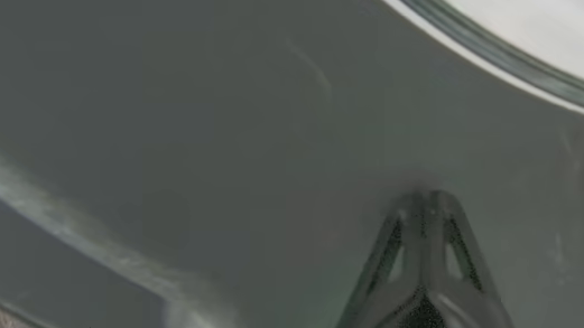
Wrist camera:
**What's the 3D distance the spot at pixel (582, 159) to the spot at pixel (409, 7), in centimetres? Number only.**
5.9

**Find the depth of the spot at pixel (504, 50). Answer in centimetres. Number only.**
12.3

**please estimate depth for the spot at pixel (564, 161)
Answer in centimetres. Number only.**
12.7

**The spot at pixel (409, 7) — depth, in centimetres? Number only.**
11.7

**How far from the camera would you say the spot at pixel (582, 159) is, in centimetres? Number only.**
12.8

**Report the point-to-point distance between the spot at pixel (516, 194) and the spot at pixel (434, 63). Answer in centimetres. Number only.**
3.8

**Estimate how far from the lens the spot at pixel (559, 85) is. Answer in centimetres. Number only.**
12.6

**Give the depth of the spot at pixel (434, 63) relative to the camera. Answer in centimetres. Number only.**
12.0

